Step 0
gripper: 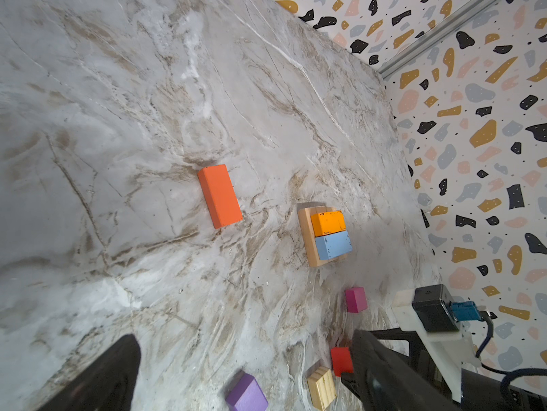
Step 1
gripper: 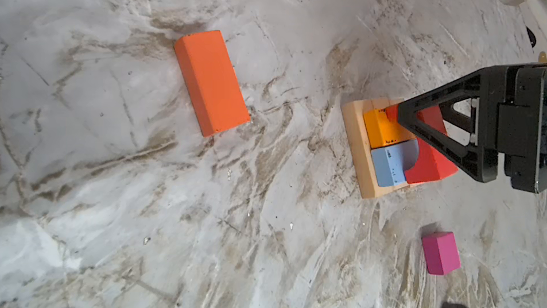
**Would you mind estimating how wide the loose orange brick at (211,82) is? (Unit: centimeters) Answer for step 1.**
Somewhere near 3.2 cm.

